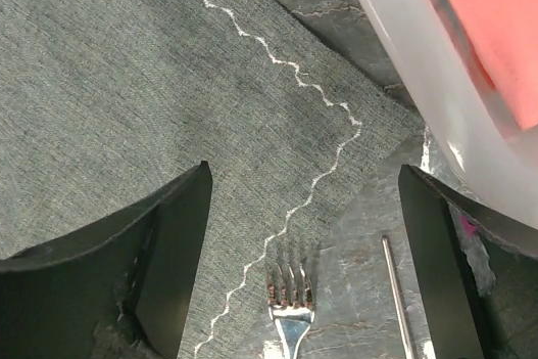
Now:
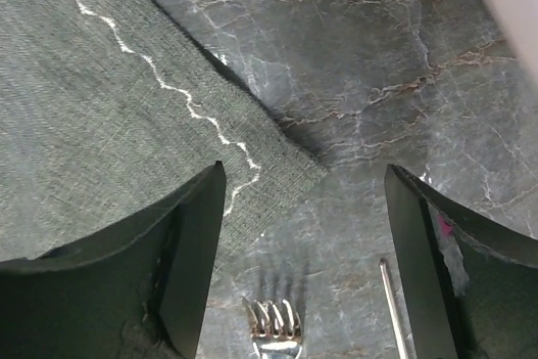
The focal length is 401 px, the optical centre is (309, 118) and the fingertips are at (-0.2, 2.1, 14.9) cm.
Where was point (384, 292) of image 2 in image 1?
[386, 265]
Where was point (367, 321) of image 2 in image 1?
[370, 294]
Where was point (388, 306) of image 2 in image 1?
[389, 279]
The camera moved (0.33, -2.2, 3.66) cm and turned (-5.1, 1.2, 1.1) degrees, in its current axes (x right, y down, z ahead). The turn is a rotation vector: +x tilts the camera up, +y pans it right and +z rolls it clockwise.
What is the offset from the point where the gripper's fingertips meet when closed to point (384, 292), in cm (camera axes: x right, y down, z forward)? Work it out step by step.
In image 1: (386, 265)
Lens distortion: small
Without the rotation = (386, 265) rotated by (5.1, -1.2, -1.1) degrees = (378, 224)
Shift in y = 224 − 292 = -68 px
Pixels from centre = 224 − 118 = 106 px
Depth = (focal length × move down − pixels from centre × move ahead) / shift = (401 × (-2.2) − 106 × 3.66) / (-68) = (-882.2 − 387.96) / (-68) = -1270.16 / (-68) = 18.7 cm
Right of the camera = (x − centre x) × depth / focal length = (384 − 309) × 18.7 / 401 = 3.5 cm
Down from the camera = (y − centre y) × depth / focal length = (292 − 118) × 18.7 / 401 = 8.1 cm
From the fingertips = (right, down, depth) − fingertips = (3.5, 8.1, 18.7) − (-0.2, 2.1, 14.9) = (3.7, 6.0, 3.8) cm
Between the fingers? no
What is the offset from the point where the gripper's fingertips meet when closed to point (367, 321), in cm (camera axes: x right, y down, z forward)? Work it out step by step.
In image 1: (370, 294)
Lens distortion: small
Without the rotation = (370, 294) rotated by (5.1, -1.2, -1.1) degrees = (362, 251)
Shift in y = 251 − 321 = -70 px
Pixels from centre = 251 − 118 = 133 px
Depth = (focal length × move down − pixels from centre × move ahead) / shift = (401 × (-2.2) − 133 × 3.66) / (-70) = (-882.2 − 486.78) / (-70) = -1368.98 / (-70) = 19.6 cm
Right of the camera = (x − centre x) × depth / focal length = (367 − 309) × 19.6 / 401 = 2.8 cm
Down from the camera = (y − centre y) × depth / focal length = (321 − 118) × 19.6 / 401 = 9.9 cm
From the fingertips = (right, down, depth) − fingertips = (2.8, 9.9, 19.6) − (-0.2, 2.1, 14.9) = (3.0, 7.8, 4.7) cm
Between the fingers? no
